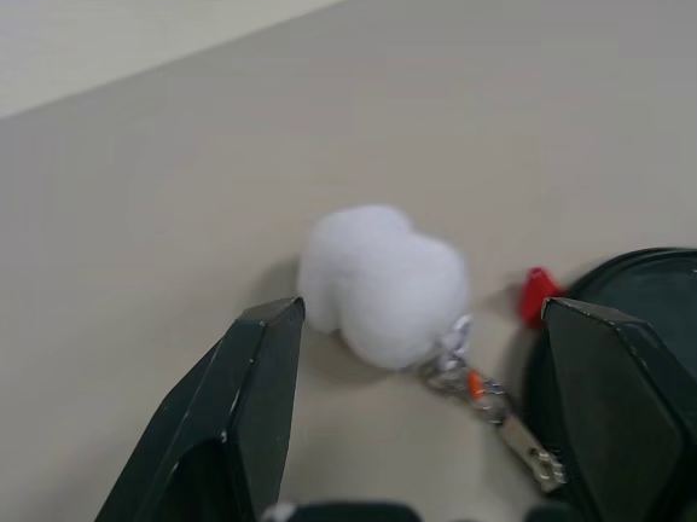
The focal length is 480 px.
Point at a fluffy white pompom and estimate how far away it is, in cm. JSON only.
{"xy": [379, 282], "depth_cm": 15.6}
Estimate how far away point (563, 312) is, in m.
0.096
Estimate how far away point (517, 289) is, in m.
0.194
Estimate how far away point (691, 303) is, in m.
0.190
